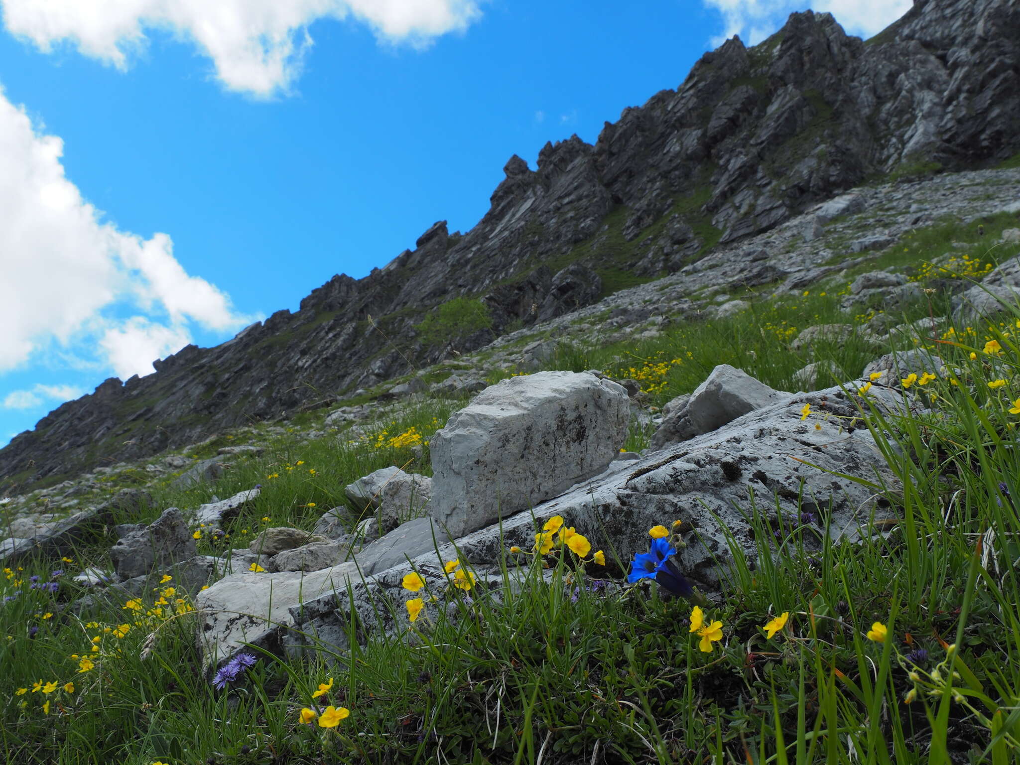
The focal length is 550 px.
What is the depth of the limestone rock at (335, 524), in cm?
481.6
